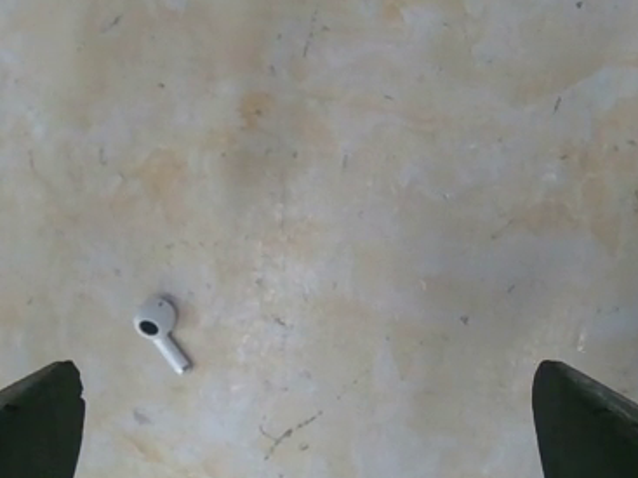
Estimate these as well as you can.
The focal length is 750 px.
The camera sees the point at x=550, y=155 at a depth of 22.8 cm.
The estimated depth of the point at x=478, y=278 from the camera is 24.1 cm.
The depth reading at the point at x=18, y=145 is 32.5 cm.
